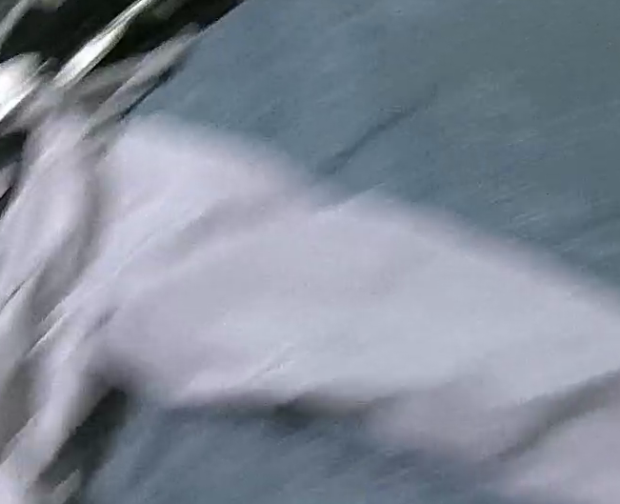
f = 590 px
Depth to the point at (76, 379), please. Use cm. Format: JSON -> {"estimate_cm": 30.8}
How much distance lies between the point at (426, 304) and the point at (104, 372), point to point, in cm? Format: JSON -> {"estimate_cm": 18.2}
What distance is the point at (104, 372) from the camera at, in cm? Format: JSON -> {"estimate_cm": 31.2}
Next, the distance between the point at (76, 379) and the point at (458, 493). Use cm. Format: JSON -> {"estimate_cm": 21.5}
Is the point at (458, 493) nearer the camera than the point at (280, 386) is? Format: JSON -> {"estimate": true}
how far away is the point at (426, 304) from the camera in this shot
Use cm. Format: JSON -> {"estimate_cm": 31.0}
